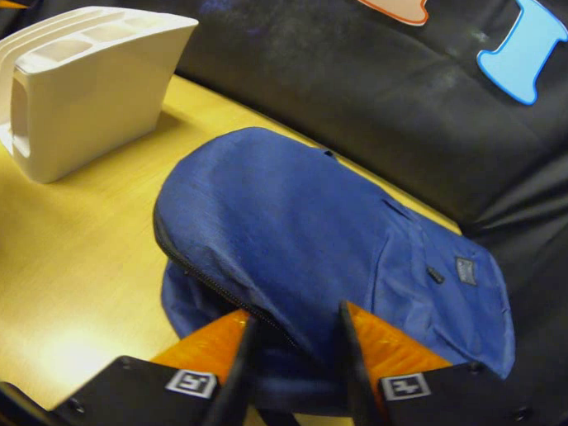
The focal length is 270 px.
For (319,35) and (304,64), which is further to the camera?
(304,64)

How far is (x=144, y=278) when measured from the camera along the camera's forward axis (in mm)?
189

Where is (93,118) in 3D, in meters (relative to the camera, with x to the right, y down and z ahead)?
(-0.204, -0.106, 0.206)

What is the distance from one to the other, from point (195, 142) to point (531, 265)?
3.268ft

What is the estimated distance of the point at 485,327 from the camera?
17.8 cm

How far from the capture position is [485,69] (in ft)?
1.033

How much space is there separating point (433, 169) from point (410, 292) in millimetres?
428

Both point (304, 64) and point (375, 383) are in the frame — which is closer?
point (375, 383)

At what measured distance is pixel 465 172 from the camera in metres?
0.477

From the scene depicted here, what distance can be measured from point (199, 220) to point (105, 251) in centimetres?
12.9

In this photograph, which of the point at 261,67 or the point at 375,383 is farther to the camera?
the point at 261,67

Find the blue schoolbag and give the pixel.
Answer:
(324, 240)

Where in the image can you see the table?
(27, 257)

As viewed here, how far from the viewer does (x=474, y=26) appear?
26.4cm

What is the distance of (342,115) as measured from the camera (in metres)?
0.488

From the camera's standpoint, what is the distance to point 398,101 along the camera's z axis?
0.430 m

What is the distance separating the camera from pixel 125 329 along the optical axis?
0.150 metres

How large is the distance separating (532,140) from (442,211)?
0.305 meters

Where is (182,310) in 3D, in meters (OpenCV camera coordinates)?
(-0.071, 0.077, 0.162)
